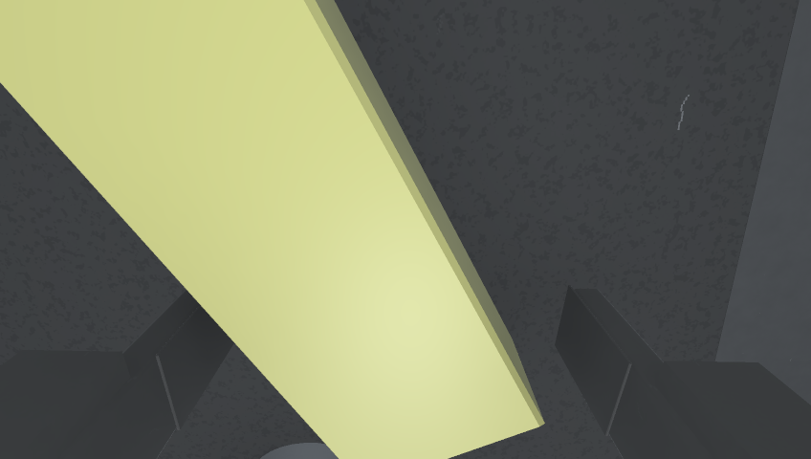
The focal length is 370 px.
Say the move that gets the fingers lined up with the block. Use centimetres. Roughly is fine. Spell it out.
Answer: Two centimetres left and four centimetres up.
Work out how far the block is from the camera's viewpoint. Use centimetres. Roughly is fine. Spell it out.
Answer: Seven centimetres.
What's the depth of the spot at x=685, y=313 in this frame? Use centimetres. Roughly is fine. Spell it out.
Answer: Twelve centimetres.
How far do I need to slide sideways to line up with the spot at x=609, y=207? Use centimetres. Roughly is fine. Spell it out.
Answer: Six centimetres right.
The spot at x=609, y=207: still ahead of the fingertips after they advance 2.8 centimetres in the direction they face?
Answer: No.
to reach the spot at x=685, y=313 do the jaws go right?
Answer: Yes.
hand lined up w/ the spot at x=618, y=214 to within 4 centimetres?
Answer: No.
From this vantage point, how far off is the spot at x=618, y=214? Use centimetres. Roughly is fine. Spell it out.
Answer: Eleven centimetres.
